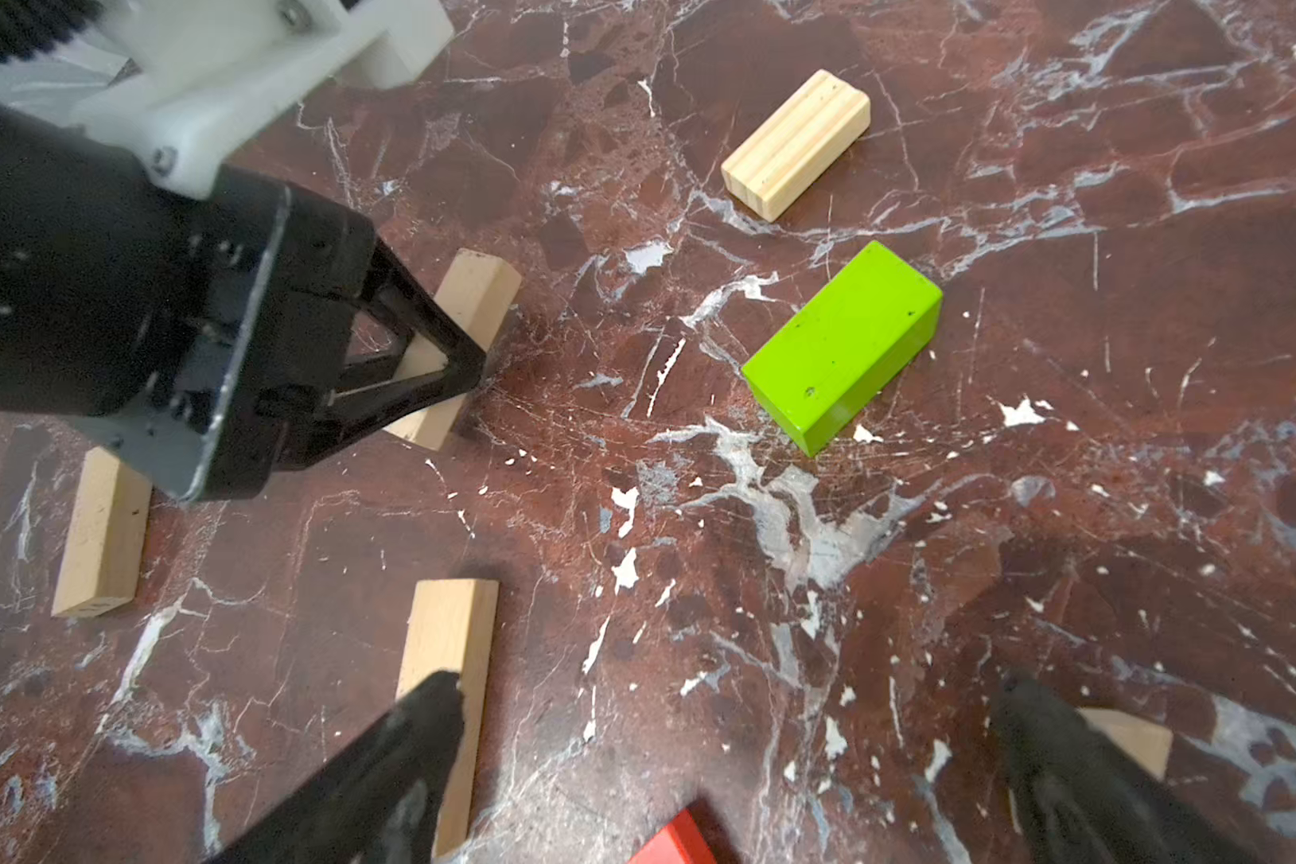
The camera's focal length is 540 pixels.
If each half of the frame held a separate inventory, which half's inventory, left or right, would be missing the green bar?
left
Which direction of camera yaw, right or left, would take the green bar farther from the middle of the image?
left
